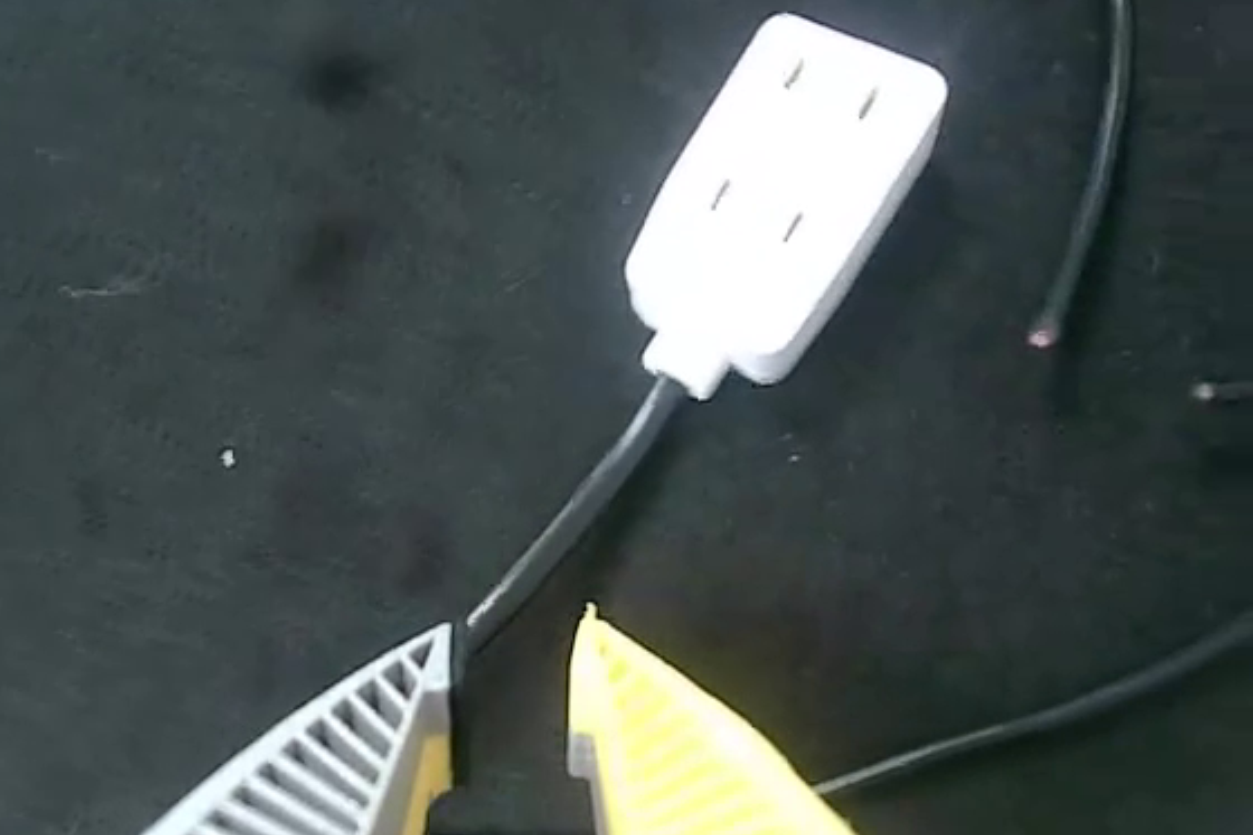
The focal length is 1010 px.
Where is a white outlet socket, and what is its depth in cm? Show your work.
Pixel: (786, 186)
Edge pixels: (668, 377), (874, 44)
Apparent span = √((874 - 668)² + (377 - 44)²) = 392 px
Real span ≈ 5.7 cm
Depth = focal length × real span / apparent span = 1010 × 5.7 / 392 = 14.7 cm
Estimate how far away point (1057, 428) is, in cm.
15.5
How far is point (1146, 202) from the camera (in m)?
0.16
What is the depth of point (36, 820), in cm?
17.5
